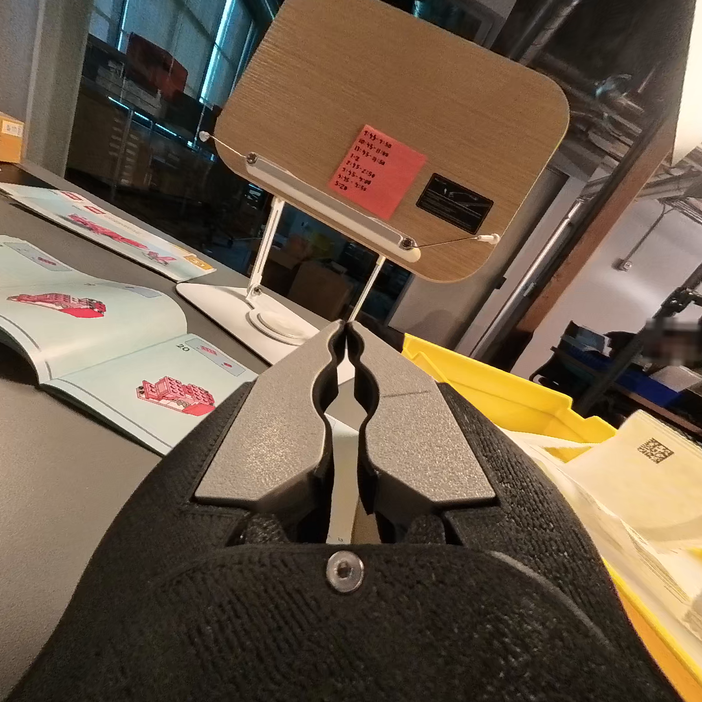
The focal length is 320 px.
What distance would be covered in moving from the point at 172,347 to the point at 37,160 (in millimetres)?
3728

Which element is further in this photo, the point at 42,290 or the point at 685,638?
the point at 42,290

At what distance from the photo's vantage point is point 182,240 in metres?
3.135

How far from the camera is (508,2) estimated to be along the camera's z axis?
2039 mm

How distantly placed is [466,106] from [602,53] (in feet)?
11.507

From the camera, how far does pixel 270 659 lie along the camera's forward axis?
0.136 ft

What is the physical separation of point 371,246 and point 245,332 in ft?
0.545

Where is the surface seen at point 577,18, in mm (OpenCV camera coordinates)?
(1658, -2441, 2341)

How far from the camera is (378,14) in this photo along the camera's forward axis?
0.343 m

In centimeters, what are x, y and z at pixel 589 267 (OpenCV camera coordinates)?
(315.3, -111.3, 422.3)

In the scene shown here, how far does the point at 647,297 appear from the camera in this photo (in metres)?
4.361

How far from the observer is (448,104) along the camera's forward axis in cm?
33.4

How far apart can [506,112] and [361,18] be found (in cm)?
19.0

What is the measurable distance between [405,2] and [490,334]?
11.366 ft

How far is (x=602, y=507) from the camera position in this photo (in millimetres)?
209

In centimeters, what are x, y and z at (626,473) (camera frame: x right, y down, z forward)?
(16.5, 7.4, 19.2)

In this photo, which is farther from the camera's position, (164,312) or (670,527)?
(164,312)

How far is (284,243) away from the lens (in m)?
3.279

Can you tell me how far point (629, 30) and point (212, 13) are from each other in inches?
177.50

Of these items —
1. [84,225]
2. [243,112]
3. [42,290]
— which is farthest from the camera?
[84,225]

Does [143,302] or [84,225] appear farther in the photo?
[84,225]

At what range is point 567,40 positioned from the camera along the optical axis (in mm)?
2457

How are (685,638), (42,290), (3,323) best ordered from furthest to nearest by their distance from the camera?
(42,290) > (3,323) > (685,638)
